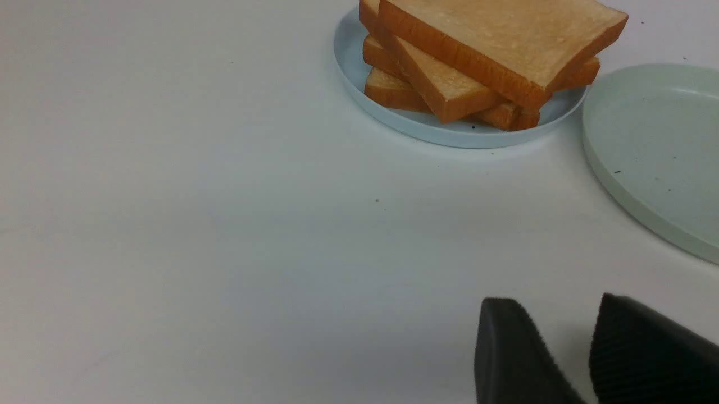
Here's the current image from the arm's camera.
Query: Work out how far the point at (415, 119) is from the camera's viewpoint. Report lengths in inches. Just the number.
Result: 13.5
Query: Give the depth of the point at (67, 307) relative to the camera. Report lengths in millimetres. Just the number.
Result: 230
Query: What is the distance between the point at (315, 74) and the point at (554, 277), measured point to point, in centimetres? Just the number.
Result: 21.5
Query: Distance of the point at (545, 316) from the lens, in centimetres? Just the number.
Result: 25.0
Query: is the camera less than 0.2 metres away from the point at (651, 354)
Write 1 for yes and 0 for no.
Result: 1
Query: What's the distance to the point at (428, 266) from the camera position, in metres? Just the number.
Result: 0.263
